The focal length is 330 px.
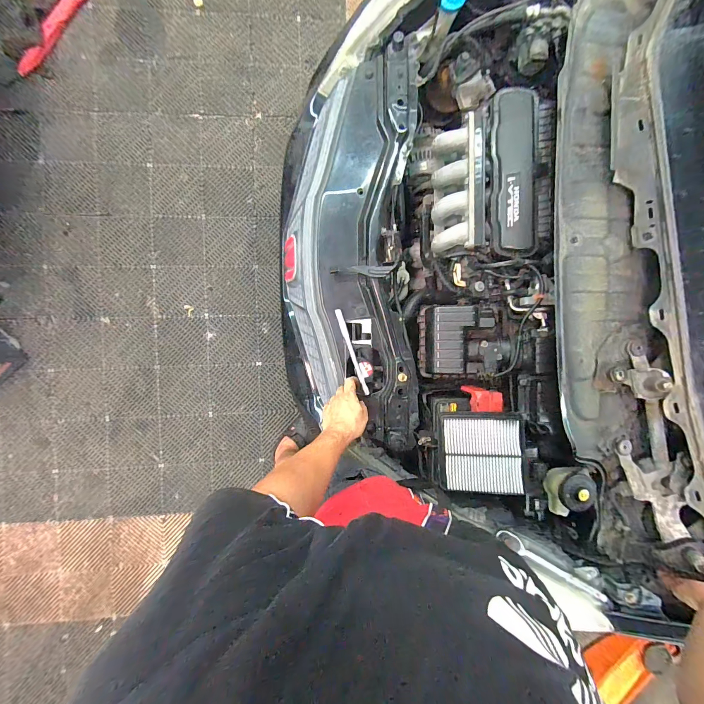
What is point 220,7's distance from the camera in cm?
138.6

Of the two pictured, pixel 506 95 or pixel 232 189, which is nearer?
pixel 506 95

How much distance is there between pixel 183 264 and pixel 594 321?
1415mm

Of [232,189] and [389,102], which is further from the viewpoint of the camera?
[232,189]

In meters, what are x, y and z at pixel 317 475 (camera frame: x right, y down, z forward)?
(-0.051, 0.187, 0.493)

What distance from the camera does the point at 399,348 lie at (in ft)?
2.431

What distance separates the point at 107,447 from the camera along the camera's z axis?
1.357m

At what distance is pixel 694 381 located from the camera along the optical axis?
0.550m

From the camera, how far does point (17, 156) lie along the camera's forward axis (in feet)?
4.352

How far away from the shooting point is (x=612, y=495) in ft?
2.181

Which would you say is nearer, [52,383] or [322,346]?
[322,346]

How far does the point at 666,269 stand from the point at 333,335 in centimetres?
62.6

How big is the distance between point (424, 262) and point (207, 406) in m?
1.061

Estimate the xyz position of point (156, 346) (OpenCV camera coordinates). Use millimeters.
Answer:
(-812, -25, 1359)

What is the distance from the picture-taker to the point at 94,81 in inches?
53.40

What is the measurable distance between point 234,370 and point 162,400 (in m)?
0.318

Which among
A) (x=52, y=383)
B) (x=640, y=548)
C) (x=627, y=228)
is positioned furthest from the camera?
(x=52, y=383)

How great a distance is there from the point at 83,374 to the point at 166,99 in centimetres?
119.9

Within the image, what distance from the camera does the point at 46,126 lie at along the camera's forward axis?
1357 mm

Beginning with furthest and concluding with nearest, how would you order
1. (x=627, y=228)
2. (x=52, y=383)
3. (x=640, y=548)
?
(x=52, y=383), (x=640, y=548), (x=627, y=228)

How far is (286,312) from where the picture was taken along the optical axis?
2.927 feet

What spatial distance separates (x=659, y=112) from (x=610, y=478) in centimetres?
67.8

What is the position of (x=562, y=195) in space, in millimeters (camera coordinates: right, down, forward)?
(373, -278, 580)
